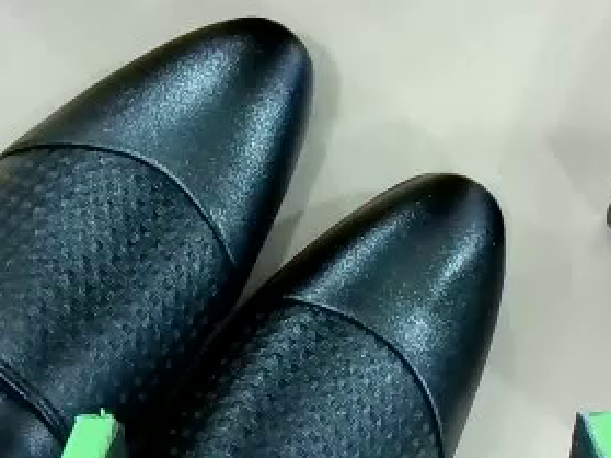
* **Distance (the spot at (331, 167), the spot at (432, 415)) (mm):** 92
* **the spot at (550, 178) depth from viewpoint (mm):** 279
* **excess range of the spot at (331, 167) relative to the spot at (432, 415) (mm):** 47
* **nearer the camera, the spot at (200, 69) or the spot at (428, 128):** spot at (200, 69)
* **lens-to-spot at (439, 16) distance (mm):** 281
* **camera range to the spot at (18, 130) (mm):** 257
